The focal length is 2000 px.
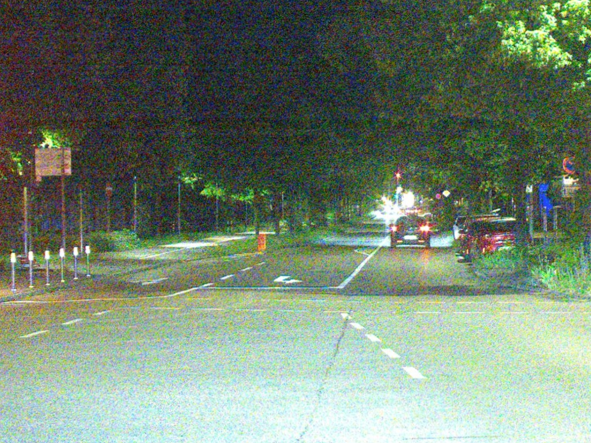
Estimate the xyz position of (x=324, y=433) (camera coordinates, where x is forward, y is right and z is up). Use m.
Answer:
(13.91, 0.21, -1.46)

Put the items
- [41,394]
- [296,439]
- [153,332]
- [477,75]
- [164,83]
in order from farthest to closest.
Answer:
[164,83]
[477,75]
[153,332]
[41,394]
[296,439]

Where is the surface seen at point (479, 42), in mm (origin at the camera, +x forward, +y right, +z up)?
(40873, 3752, 3639)

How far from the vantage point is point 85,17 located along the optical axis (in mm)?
61358

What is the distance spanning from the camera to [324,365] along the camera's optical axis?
813 inches

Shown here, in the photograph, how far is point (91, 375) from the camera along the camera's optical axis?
740 inches

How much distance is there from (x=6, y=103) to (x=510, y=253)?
15.2 m

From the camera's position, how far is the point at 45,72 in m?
62.1

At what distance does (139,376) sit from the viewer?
62.1ft

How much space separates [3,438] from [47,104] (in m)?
46.7

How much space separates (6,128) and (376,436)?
150ft

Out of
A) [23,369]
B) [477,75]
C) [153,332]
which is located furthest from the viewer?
[477,75]

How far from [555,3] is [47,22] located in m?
23.4

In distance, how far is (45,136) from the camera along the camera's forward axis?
5953 centimetres

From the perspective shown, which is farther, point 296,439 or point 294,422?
point 294,422

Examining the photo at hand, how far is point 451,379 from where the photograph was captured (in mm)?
18953

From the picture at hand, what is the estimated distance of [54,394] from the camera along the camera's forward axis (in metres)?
16.7

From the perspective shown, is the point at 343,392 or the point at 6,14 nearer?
the point at 343,392

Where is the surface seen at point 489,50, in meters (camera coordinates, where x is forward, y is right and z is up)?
(40.86, 3.98, 3.47)

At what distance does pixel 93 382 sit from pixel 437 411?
3882mm

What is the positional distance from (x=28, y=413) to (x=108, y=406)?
757 millimetres

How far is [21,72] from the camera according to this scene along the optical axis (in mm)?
59263

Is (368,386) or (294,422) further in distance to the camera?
(368,386)
